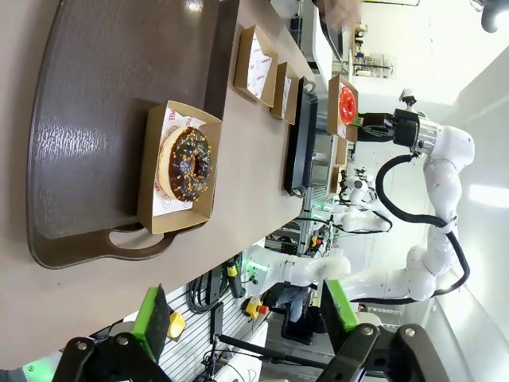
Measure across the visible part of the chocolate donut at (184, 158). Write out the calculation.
Real span ≈ 9.0 cm
Opposite edges: (183, 201), (186, 127)
Span in pixels = √((186 - 183)² + (201 - 127)²) = 74 px
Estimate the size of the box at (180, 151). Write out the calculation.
Real span ≈ 15.1 cm
Opposite edges: (172, 230), (186, 105)
Span in pixels = √((186 - 172)² + (230 - 105)²) = 126 px
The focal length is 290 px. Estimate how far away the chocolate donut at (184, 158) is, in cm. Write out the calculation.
Distance from the camera = focal length × real span / span in pixels = 290 × 9.0 / 74 = 35.3 cm
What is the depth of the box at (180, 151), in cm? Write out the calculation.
Distance from the camera = focal length × real span / span in pixels = 290 × 15.1 / 126 = 34.8 cm
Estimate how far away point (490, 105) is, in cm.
281.6
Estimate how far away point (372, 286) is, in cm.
77.6
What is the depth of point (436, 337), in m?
3.534
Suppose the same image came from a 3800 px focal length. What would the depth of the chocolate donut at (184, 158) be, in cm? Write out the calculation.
Distance from the camera = focal length × real span / span in pixels = 3800 × 9.0 / 74 = 462.2 cm
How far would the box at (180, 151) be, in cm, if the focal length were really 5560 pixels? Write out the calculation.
Distance from the camera = focal length × real span / span in pixels = 5560 × 15.1 / 126 = 666.3 cm
